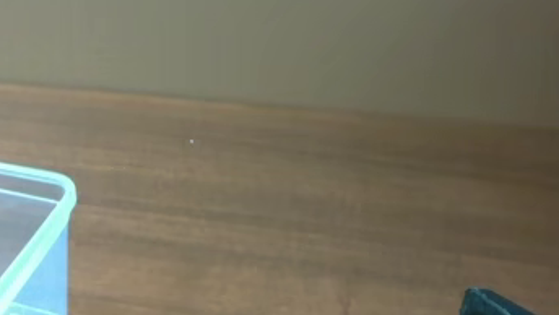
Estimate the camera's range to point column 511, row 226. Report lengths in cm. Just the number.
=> 47.8
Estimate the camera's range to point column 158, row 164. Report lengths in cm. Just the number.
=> 48.8
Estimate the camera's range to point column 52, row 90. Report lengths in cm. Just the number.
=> 60.5
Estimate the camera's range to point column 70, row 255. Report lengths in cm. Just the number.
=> 36.7
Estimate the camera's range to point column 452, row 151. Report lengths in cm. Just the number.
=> 58.7
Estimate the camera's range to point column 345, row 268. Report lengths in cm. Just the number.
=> 40.0
